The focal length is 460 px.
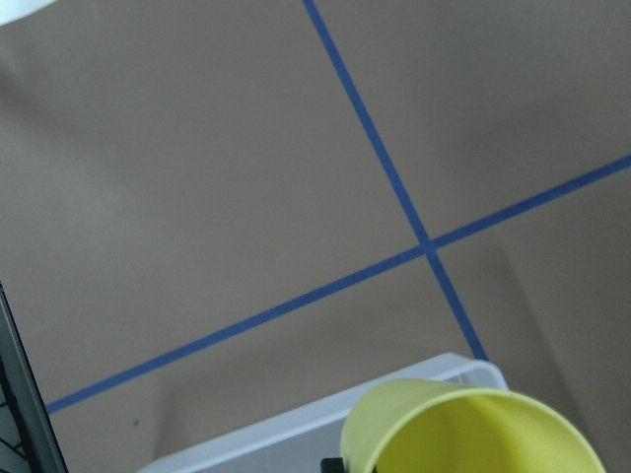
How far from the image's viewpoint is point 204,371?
0.431 meters

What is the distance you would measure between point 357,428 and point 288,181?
28.6 cm

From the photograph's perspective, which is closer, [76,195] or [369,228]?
[369,228]

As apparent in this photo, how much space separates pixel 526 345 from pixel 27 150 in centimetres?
52.0

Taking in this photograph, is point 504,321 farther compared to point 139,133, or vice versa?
point 139,133

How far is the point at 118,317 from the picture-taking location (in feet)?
1.457

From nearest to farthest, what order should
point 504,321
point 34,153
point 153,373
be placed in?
1. point 504,321
2. point 153,373
3. point 34,153

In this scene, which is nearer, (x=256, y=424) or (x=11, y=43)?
(x=256, y=424)

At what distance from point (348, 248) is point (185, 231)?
0.158 m

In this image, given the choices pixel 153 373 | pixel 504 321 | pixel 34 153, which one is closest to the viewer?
pixel 504 321

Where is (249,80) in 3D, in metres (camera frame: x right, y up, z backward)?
(-0.065, 0.156, -0.449)

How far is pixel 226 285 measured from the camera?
0.435 metres

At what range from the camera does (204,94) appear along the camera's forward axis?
0.453 m

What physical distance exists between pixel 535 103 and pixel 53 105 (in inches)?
18.62

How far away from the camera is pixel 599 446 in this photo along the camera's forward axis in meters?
0.387

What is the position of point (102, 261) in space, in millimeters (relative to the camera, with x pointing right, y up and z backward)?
(-210, -22, -451)

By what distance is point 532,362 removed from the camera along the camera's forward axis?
39.9cm

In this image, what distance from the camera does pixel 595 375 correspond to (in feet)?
1.287

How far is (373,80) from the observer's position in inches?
17.15

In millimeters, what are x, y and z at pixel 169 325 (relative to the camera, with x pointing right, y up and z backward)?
(-140, -83, -438)

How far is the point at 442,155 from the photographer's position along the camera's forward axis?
42.2 cm

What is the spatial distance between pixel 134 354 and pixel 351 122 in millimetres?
303

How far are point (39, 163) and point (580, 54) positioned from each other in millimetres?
532
